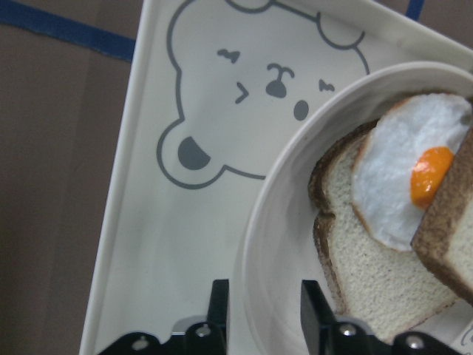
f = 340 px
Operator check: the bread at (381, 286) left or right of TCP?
right
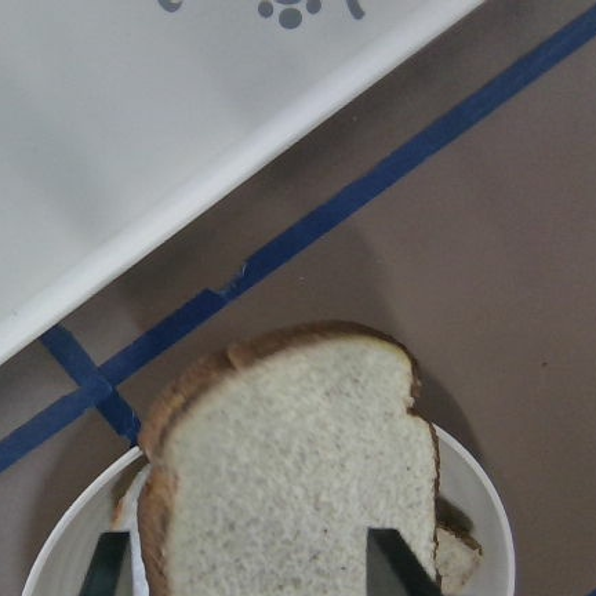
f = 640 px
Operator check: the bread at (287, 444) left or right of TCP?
right
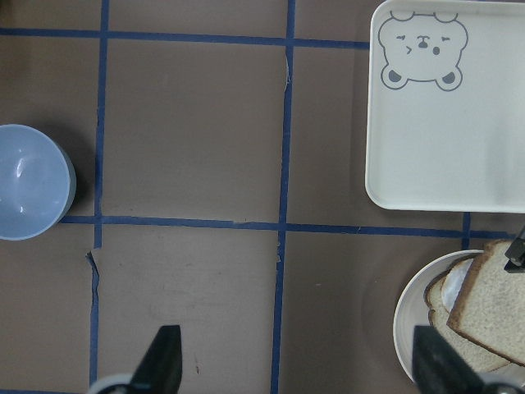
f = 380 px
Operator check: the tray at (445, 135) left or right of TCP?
right
